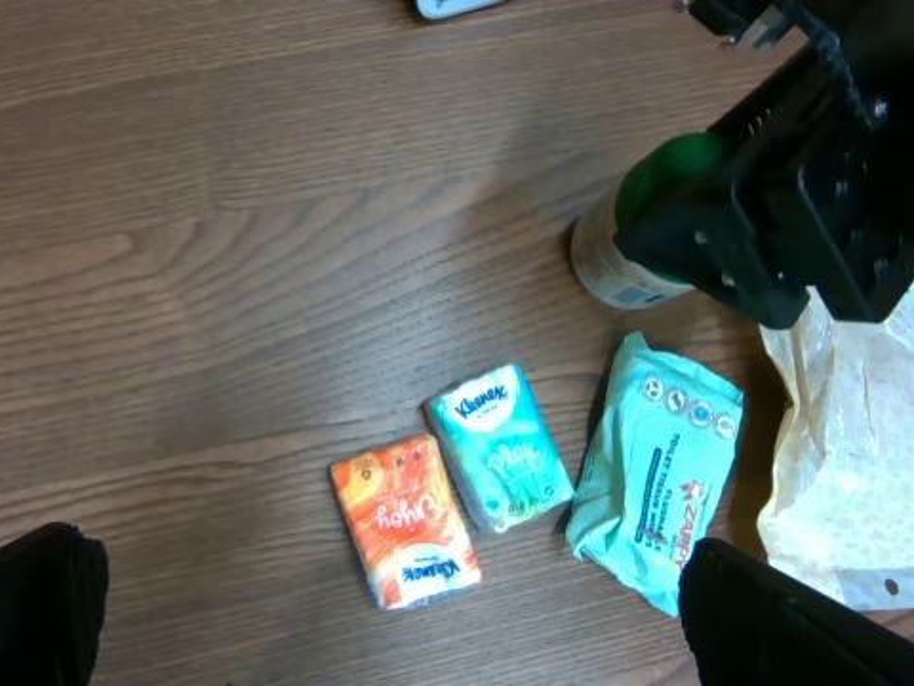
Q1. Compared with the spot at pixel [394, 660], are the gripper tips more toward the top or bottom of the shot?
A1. top

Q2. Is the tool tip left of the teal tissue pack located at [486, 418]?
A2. yes

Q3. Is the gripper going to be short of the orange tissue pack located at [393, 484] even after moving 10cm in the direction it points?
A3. yes

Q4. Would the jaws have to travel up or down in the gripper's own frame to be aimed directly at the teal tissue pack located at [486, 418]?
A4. down

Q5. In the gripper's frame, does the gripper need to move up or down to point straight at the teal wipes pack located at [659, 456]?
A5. down

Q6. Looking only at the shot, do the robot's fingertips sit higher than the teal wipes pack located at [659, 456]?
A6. no

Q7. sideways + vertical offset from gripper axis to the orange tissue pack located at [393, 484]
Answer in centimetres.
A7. right 0.2cm, down 11.6cm

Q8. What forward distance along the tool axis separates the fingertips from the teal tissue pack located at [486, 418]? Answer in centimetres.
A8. 18.5cm

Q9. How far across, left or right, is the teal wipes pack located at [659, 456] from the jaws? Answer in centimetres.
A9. right 13.7cm

